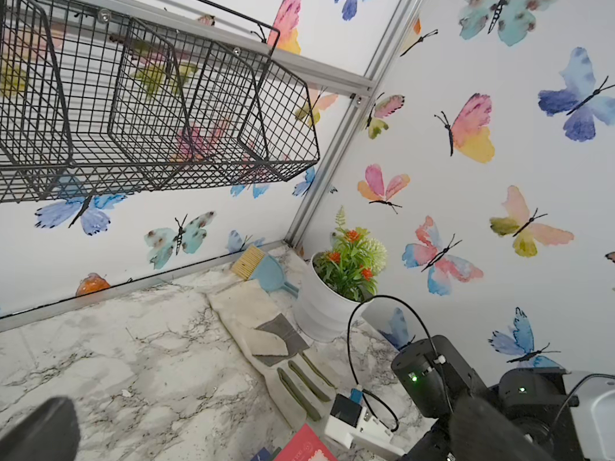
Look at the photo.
Q: what is distance of the spot at (130, 453) to the camera
I need it in millimeters. Leave out the unit.
A: 443
Q: what is distance of the spot at (313, 190) to the camera
I need it in millimeters. Leave out the unit.
A: 963
Q: what is distance of the spot at (2, 118) to the camera
I need it in millimeters. Leave out the unit.
A: 325
Q: what is distance of the spot at (8, 31) to the camera
I need it in millimeters. Leave out the unit.
A: 289
Q: what is distance of the spot at (148, 198) to the camera
I need it in millimeters. Leave out the unit.
A: 575
Q: what is distance of the spot at (239, 297) to the camera
I need it in millimeters. Leave out the unit.
A: 721
